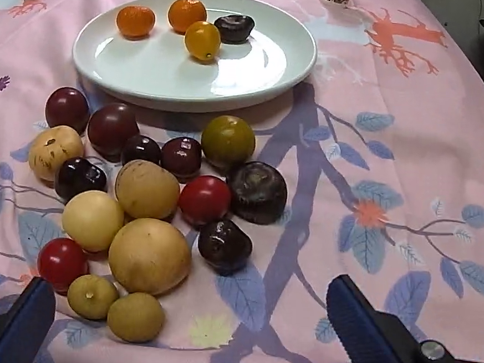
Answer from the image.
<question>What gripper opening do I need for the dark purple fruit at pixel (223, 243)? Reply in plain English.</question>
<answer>I'd estimate 3.3 cm.</answer>
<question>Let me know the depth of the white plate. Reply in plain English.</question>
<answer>I'd say 33.1 cm.</answer>
